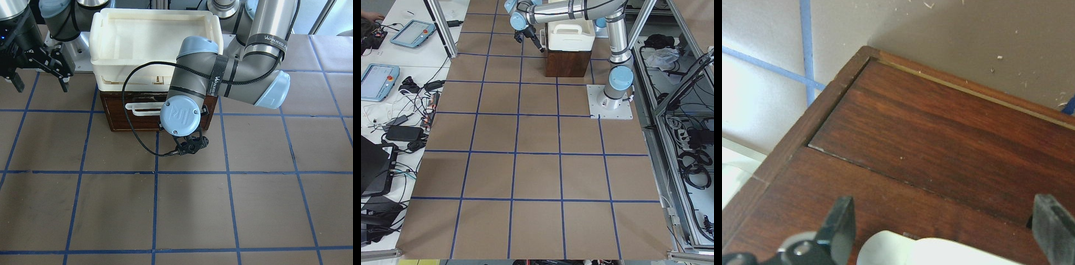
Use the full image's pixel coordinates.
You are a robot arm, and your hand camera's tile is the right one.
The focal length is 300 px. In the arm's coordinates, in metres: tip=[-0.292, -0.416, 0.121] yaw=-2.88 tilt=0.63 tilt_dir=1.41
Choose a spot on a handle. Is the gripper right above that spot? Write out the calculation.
Handle: pixel (923, 256)
Going straight down, the gripper lands at: (982, 68)
Offset right in the image: about -0.004 m
Offset up in the image: about -0.018 m
Image right, in the arm's axes = (cos(yaw), sin(yaw)) = (cos(-2.88), sin(-2.88)) = (-0.966, -0.259)
Image up, in the arm's axes = (-sin(yaw), cos(yaw)) = (0.259, -0.966)
Move = offset right * image right + offset up * image up = -0.004 * (-0.966, -0.259) + (-0.018) * (0.259, -0.966) = (-0.001, 0.018) m
Goal = tip + move = (-0.292, -0.416) + (-0.001, 0.018) = (-0.293, -0.398) m
Length of the move = sqrt((-0.001)^2 + 0.018^2) = 0.018 m
Lined up (within 0.02 m)? 0.018 < 0.02, so yes
